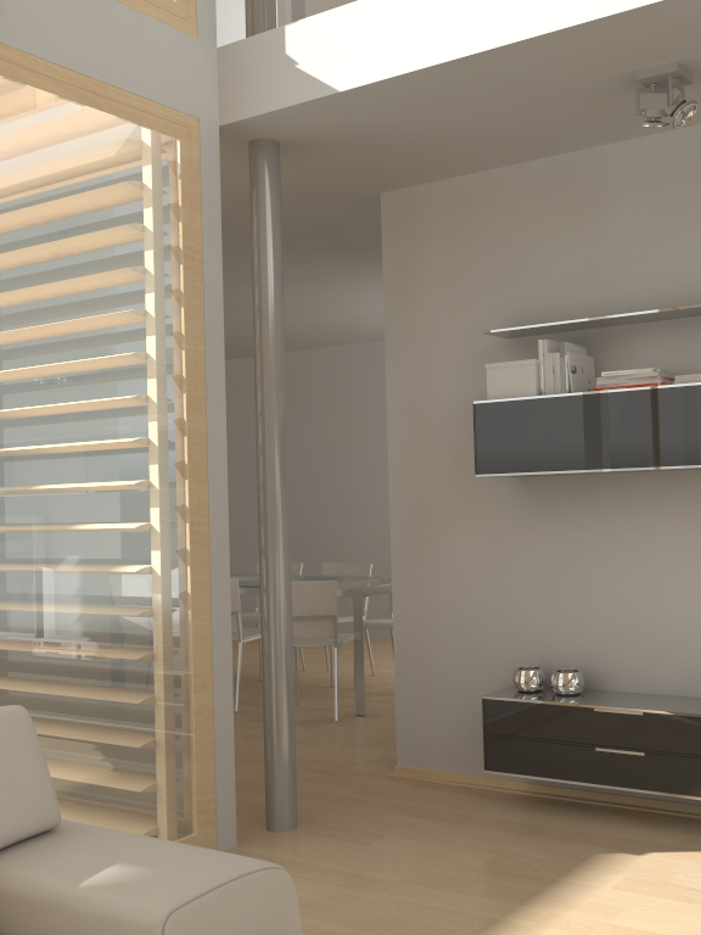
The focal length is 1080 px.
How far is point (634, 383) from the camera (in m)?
4.176
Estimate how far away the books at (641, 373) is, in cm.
418.9
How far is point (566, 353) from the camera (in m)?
4.337
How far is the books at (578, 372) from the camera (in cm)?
434.3
